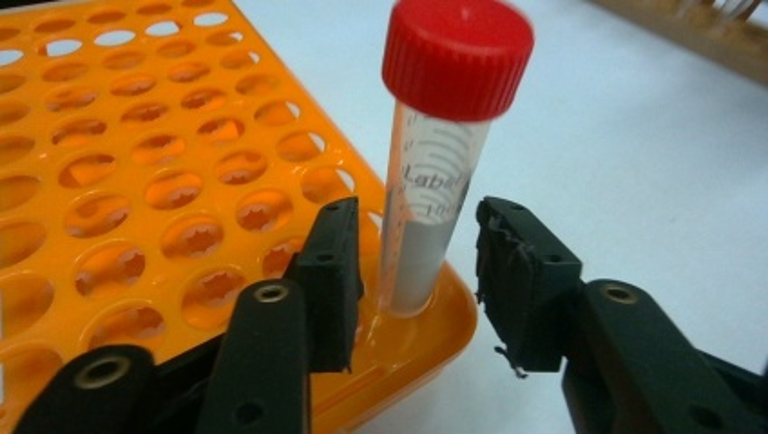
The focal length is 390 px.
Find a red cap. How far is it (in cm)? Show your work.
Location: (459, 40)
Endpoints: (384, 60), (526, 60)
Apparent size = 526 - 384 = 142 px
Physical size: about 1.9 cm
Depth = focal length * physical size / apparent size = 390 * 1.9 / 142 = 5.2 cm
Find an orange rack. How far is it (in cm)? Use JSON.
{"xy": [176, 158], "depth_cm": 13.7}
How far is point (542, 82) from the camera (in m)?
0.275
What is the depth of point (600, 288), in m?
0.070
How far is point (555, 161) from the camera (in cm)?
22.2
